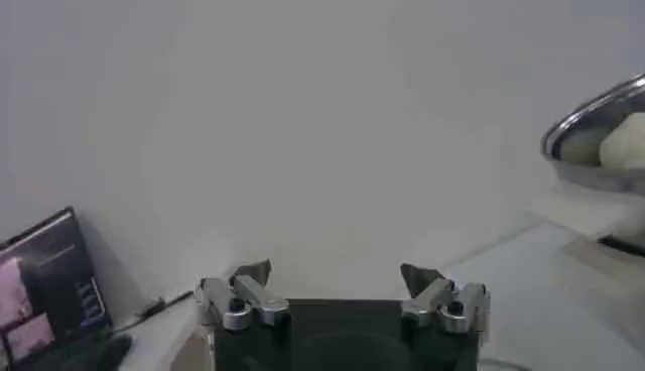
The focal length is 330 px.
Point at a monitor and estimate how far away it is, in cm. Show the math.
Location: (52, 305)
Edge pixels: (19, 234), (57, 346)
Size in the image = √((57 - 19)² + (346 - 234)²) = 118 px
Real size ≈ 24.2 cm
Distance from the camera = focal length × real size / size in the image = 330 × 24.2 / 118 = 67.7 cm
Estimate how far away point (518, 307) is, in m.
0.464
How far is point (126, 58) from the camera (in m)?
0.602
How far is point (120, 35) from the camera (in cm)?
59.3
